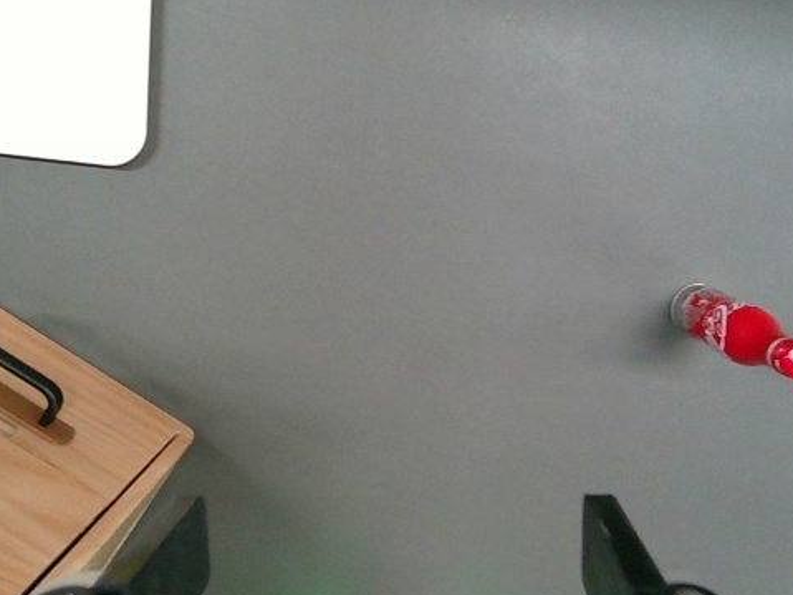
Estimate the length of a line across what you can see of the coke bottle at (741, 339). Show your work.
Physical span: about 4.8 cm
Edge pixels: (733, 361), (755, 307)
Span in the image = sqrt((755 - 733)^2 + (361 - 307)^2) = 58 px
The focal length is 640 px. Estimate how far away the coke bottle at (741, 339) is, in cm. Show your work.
Distance from the camera = focal length * physical span / span in the image = 640 * 4.8 / 58 = 53.0 cm
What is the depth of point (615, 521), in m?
0.122
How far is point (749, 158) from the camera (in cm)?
61.8
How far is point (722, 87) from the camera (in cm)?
60.5
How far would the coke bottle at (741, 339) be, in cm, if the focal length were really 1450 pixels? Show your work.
Distance from the camera = focal length * physical span / span in the image = 1450 * 4.8 / 58 = 120.0 cm
